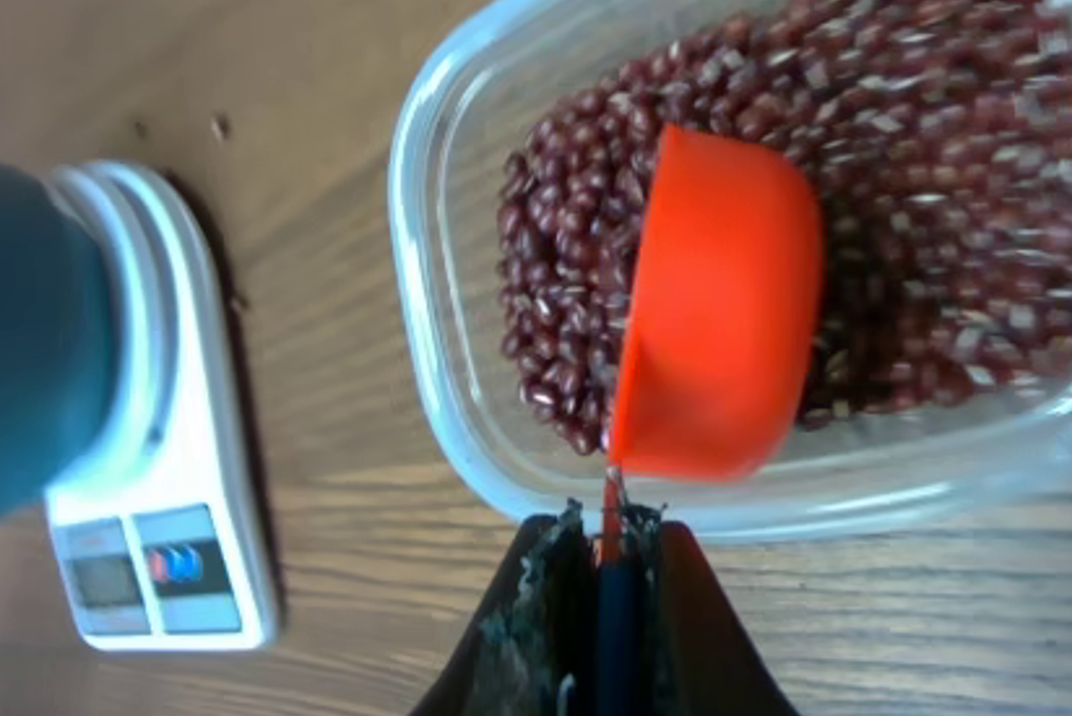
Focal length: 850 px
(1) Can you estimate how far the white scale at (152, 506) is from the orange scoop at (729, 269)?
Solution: 34.1 cm
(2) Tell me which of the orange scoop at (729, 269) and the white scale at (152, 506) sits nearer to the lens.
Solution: The orange scoop
